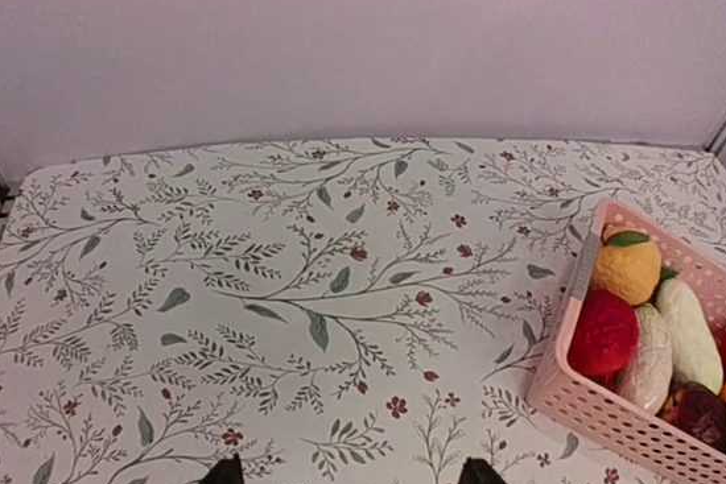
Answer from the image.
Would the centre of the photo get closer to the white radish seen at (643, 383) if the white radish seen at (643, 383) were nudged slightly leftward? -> Yes.
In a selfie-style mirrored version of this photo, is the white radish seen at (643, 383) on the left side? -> Yes.
